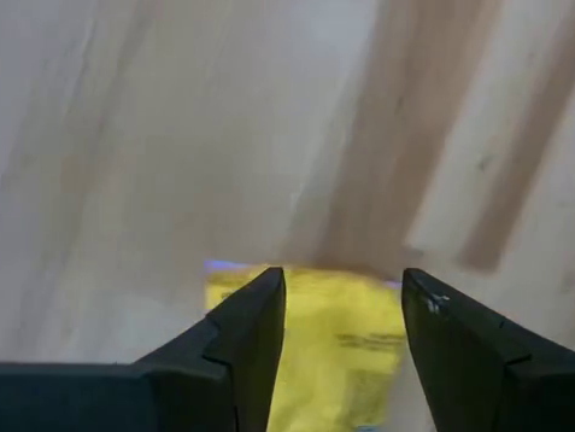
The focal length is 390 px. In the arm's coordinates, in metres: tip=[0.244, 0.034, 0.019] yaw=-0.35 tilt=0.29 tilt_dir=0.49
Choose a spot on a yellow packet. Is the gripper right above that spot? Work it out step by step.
Yellow packet: pixel (340, 326)
Spot straight below the gripper: (323, 262)
Error right in the picture ≈ 0.003 m
Error up in the picture ≈ -0.021 m
Picture right, in the arm's axes = (cos(yaw), sin(yaw)) = (cos(-0.35), sin(-0.35)) = (0.939, -0.343)
Picture up, in the arm's axes = (-sin(yaw), cos(yaw)) = (0.343, 0.939)
Move = error right × picture right + error up × picture up = 0.003 × (0.939, -0.343) + (-0.021) × (0.343, 0.939) = (-0.004, -0.021) m
New position = tip + move = (0.244, 0.034) + (-0.004, -0.021) = (0.240, 0.013) m
Length of the move = √((-0.004)² + (-0.021)²) = 0.021 m
Lined up (within 0.02 m)? 0.021 ≥ 0.02, so no
